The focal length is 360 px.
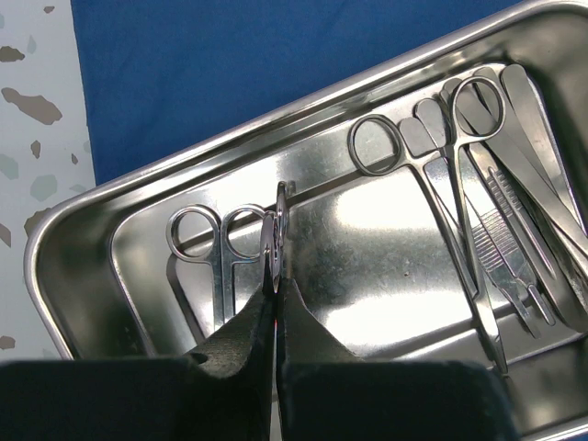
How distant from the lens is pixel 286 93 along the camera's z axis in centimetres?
16.7

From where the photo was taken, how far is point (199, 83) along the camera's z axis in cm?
16.7

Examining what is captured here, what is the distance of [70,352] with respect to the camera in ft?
0.429

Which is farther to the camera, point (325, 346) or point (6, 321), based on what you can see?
point (6, 321)

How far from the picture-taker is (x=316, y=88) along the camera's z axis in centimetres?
16.7

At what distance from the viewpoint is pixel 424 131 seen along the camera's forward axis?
0.169 meters

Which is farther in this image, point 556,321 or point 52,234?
point 556,321

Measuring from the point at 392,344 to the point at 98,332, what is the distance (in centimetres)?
13.9

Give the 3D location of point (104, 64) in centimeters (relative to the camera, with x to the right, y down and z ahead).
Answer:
(-9.2, -7.5, 16.7)

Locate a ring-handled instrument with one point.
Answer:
(279, 206)

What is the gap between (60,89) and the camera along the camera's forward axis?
0.176m

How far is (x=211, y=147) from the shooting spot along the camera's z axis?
0.142 meters

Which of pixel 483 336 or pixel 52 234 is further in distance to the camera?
pixel 483 336

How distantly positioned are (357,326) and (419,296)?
0.034 meters

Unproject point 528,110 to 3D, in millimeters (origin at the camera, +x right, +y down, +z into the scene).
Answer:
(105, -52, 163)

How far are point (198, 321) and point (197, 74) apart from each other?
121mm

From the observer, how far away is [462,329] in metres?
0.180

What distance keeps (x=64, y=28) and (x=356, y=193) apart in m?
0.163
